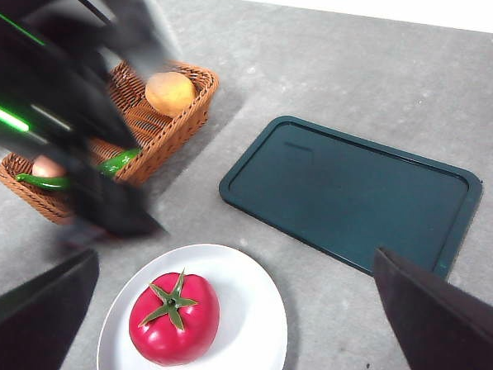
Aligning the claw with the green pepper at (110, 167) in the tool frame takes 16.4 centimeters to the left and 10.0 centimeters down.
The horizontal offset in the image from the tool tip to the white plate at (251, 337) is 1.5 centimeters to the right.
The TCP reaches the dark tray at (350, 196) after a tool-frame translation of 13.2 centimeters to the right, 11.0 centimeters down and 28.4 centimeters forward.
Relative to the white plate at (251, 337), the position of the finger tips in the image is higher.
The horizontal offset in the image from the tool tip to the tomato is 5.2 centimeters to the left.
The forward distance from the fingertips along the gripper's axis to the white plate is 16.9 centimeters.
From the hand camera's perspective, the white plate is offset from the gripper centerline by 20.3 centimeters down.
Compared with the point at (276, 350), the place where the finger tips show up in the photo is higher.
